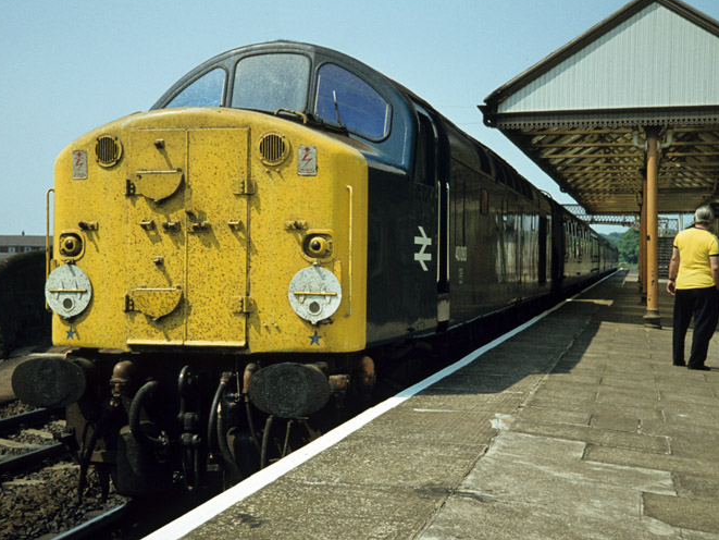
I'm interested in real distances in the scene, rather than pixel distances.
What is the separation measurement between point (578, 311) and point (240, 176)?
13250mm

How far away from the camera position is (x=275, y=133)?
4961 mm

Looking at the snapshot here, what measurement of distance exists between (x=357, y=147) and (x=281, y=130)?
0.72 meters

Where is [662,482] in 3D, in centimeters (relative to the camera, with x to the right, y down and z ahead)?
(152, 107, 395)

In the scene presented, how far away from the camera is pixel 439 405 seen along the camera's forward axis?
5.67 meters

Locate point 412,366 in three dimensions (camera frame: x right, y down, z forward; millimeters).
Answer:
(484, 875, 7149)

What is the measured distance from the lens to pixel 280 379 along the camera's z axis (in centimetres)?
461

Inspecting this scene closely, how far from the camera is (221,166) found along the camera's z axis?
5.03m

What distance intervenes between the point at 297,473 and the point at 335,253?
149 centimetres

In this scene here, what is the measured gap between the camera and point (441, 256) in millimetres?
6966

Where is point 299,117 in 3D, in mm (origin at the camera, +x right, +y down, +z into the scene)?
(-417, -1064, 5495)

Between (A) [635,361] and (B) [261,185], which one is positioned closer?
(B) [261,185]

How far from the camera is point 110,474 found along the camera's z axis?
16.9 ft

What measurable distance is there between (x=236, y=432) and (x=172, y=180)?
1.66 metres

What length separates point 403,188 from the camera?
5.78m

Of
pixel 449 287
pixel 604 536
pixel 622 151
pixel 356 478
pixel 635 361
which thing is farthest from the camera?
pixel 622 151

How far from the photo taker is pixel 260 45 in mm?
6111

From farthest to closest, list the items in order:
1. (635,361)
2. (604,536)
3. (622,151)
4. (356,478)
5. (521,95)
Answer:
(622,151) → (521,95) → (635,361) → (356,478) → (604,536)

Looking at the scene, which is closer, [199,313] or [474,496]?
[474,496]

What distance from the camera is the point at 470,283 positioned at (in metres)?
8.36

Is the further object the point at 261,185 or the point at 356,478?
the point at 261,185

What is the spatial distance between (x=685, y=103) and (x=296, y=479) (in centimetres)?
1261

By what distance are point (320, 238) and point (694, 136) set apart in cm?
1496
